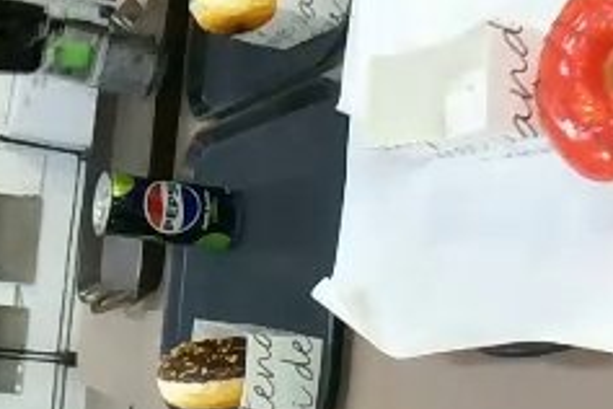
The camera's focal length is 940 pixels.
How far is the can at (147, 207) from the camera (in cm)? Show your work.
Actual size ~ 12.2 cm
Opposite edges: (93, 201), (236, 219)
Apparent size = sqrt((236 - 93)**2 + (219 - 201)**2) = 144 px
Depth = focal length * actual size / apparent size = 940 * 12.2 / 144 = 79.6 cm
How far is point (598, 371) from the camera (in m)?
0.392
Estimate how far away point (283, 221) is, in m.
0.701
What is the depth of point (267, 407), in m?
0.609
